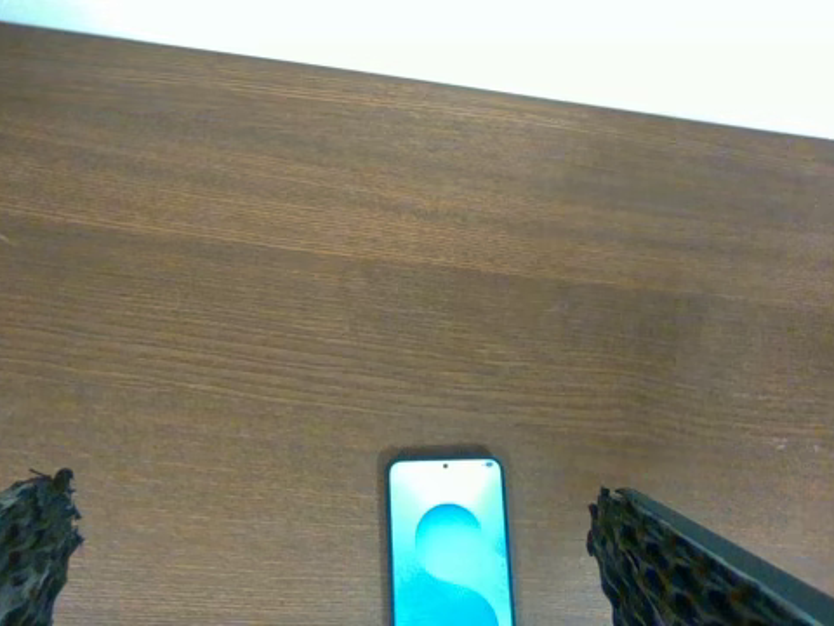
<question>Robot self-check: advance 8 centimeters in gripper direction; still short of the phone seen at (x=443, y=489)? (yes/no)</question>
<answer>yes</answer>
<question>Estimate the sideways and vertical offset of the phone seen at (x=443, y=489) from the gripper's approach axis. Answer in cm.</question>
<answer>6.3 centimeters to the right; 18.2 centimeters down</answer>
